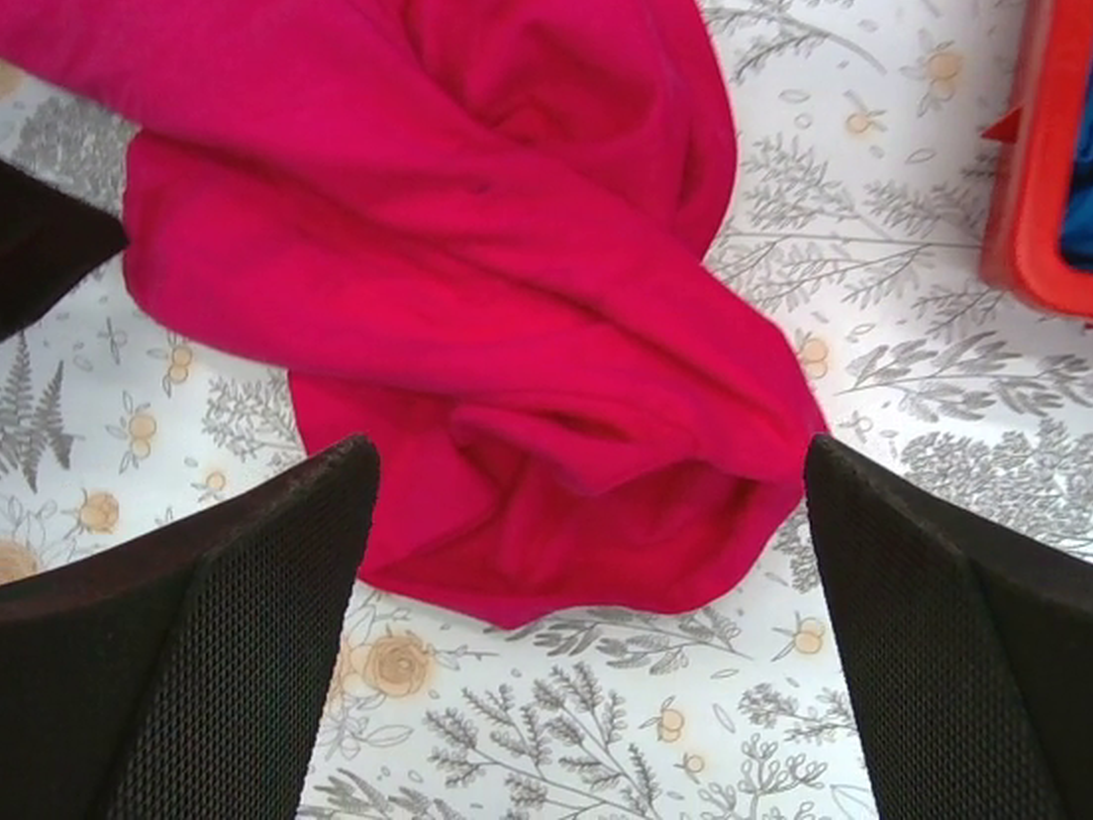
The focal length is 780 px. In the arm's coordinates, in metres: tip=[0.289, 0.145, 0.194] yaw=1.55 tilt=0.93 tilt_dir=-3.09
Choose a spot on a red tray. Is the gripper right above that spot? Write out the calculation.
Red tray: pixel (1022, 260)
Where the gripper would land: (628, 427)
Error right in the picture ~ 0.126 m
Error up in the picture ~ 0.055 m
Picture right, in the arm's axes = (cos(yaw), sin(yaw)) = (cos(1.55), sin(1.55)) = (0.021, 1.000)
Picture up, in the arm's axes = (-sin(yaw), cos(yaw)) = (-1.000, 0.021)
Move = error right * picture right + error up * picture up = 0.126 * (0.021, 1.000) + 0.055 * (-1.000, 0.021) = (-0.052, 0.127) m
New position = tip + move = (0.289, 0.145) + (-0.052, 0.127) = (0.237, 0.272) m
Length of the move = sqrt((-0.052)**2 + 0.127**2) = 0.137 m
Lined up (within 0.02 m)? 0.137 >= 0.02, so no
